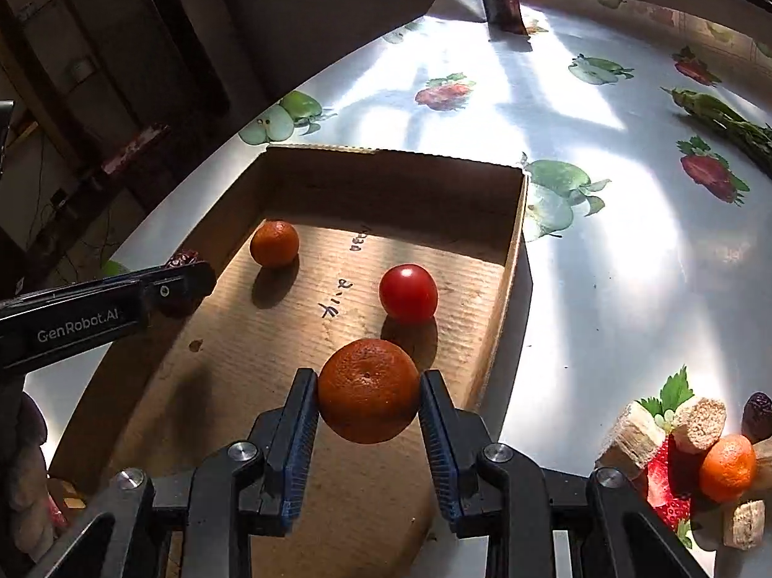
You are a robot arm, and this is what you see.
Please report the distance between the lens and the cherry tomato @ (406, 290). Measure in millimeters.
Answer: The camera is 183 millimeters from the cherry tomato @ (406, 290).
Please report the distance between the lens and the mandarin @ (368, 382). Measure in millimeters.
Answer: The camera is 107 millimeters from the mandarin @ (368, 382).
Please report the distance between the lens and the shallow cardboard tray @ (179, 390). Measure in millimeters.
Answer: The camera is 210 millimeters from the shallow cardboard tray @ (179, 390).
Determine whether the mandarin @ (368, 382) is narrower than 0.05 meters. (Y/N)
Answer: Y
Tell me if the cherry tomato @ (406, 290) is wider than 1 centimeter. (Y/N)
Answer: Y
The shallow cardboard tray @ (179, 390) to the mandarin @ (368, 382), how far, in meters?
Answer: About 0.161 meters.
